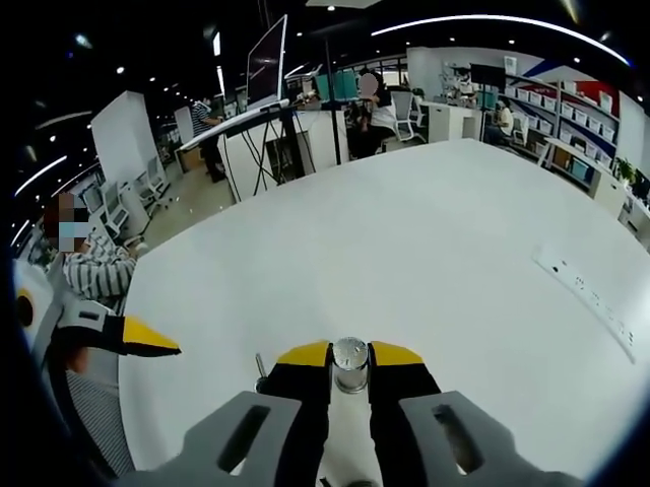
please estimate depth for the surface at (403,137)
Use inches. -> 82.5
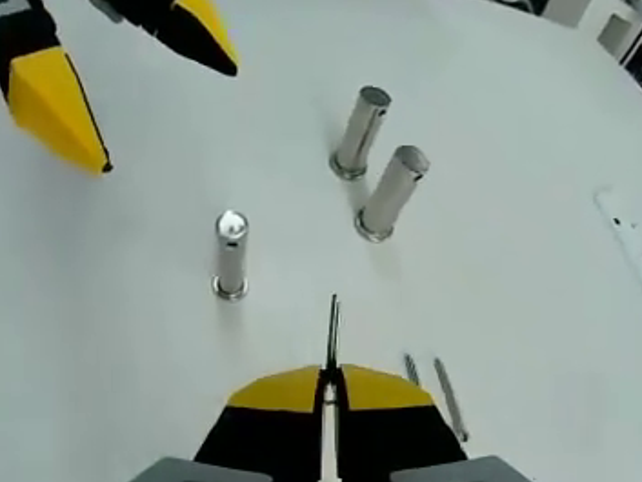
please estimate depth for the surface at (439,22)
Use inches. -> 17.7
